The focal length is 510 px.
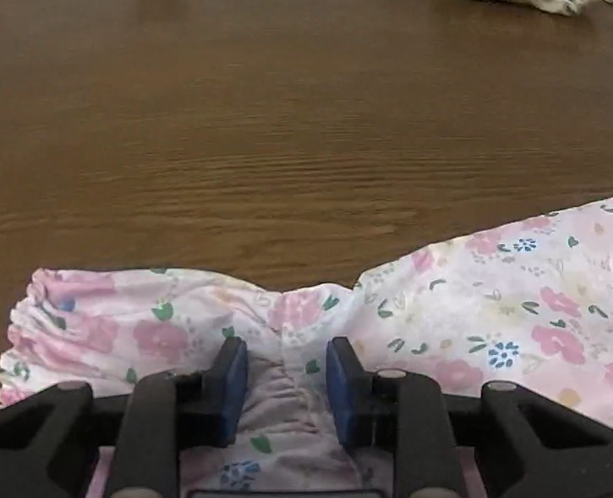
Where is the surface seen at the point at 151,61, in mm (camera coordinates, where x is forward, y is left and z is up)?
(317, 104, 127)

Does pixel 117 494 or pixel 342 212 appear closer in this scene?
pixel 117 494

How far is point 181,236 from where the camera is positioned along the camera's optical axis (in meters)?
0.21

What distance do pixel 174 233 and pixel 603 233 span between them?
0.609 feet

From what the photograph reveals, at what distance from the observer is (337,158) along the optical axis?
0.24 meters

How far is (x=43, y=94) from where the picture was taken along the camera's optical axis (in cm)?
29.3

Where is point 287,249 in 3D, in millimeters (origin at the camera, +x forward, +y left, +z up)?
(204, 8, 0)

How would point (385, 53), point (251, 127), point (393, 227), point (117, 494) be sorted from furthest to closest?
point (385, 53) → point (251, 127) → point (393, 227) → point (117, 494)

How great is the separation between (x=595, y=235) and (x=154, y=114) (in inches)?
9.27

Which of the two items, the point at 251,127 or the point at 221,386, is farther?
the point at 251,127

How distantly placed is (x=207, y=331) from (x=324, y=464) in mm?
52

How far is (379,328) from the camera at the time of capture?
0.16m

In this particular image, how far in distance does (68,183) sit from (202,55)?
0.14 m

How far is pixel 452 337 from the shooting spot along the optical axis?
161 mm

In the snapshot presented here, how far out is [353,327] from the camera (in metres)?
0.16

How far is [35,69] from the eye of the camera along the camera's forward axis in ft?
1.05

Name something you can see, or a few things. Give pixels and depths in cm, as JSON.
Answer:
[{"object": "wood-grain counter", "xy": [261, 93], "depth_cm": 28.6}, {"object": "floral garment", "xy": [548, 326], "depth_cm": 16.5}]

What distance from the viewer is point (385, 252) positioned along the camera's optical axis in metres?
0.20
